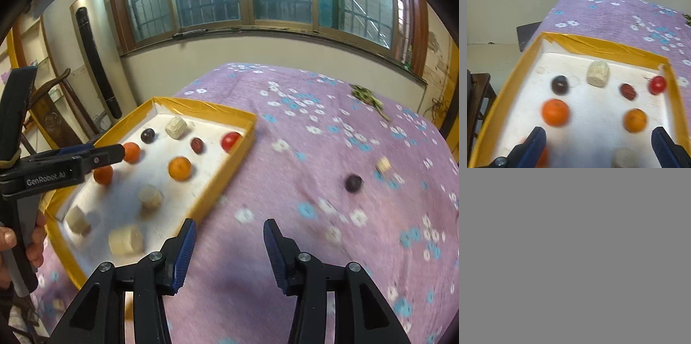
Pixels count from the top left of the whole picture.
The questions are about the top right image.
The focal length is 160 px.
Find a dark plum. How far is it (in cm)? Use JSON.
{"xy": [560, 84], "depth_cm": 21.0}
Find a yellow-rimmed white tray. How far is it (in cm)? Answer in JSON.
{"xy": [677, 104], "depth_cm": 20.8}
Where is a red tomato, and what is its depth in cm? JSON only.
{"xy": [657, 85], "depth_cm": 23.7}
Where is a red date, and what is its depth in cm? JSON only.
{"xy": [628, 90], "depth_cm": 23.2}
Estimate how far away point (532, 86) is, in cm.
22.1
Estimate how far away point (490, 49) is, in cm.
136.0
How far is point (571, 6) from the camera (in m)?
0.43
